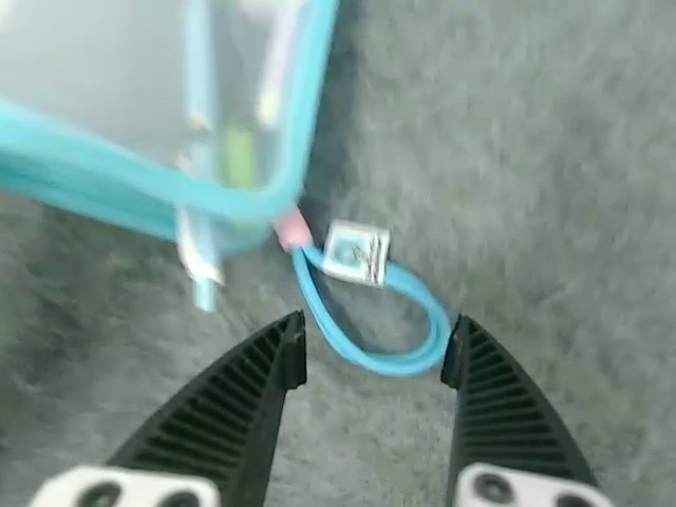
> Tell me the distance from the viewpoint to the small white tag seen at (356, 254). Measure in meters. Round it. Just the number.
0.23
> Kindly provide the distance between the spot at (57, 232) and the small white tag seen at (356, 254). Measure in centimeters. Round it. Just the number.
14
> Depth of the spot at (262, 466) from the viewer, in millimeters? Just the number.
96
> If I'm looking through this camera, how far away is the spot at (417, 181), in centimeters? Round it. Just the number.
24
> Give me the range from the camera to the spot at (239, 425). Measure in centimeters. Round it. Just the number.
9
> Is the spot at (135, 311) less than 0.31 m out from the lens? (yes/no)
yes
